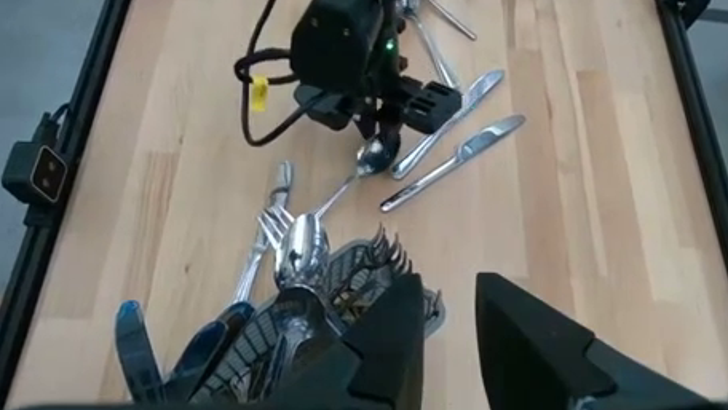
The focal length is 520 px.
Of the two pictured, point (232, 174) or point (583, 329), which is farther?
point (232, 174)

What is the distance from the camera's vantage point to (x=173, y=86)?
0.60 m

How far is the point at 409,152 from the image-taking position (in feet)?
1.94

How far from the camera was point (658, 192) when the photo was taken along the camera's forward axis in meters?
0.60

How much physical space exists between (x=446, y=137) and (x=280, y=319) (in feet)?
1.07

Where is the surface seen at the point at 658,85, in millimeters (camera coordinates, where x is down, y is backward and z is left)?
(-163, -675, -400)

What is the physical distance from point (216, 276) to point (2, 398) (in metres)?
0.20

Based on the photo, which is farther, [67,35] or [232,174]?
[67,35]

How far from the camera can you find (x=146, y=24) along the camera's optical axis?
2.089 ft

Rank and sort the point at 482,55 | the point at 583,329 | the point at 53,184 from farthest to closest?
the point at 482,55, the point at 53,184, the point at 583,329

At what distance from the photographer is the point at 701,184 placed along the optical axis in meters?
0.61

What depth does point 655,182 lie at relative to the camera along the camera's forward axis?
607 millimetres

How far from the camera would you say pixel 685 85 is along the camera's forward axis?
0.67 m

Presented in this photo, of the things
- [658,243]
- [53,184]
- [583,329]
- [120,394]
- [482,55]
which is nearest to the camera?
[583,329]

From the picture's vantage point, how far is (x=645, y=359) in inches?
20.17

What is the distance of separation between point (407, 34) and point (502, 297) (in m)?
0.62

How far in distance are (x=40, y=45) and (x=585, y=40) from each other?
63.12 inches

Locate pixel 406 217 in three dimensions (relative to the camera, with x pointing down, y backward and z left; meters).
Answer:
(0.014, -0.557, -0.047)

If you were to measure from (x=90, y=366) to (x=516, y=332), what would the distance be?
486 millimetres

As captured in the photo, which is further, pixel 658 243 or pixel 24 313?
pixel 658 243

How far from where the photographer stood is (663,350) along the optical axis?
518mm

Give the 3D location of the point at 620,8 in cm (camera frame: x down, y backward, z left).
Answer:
(-28.6, -73.0, -37.3)

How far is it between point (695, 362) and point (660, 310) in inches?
2.44
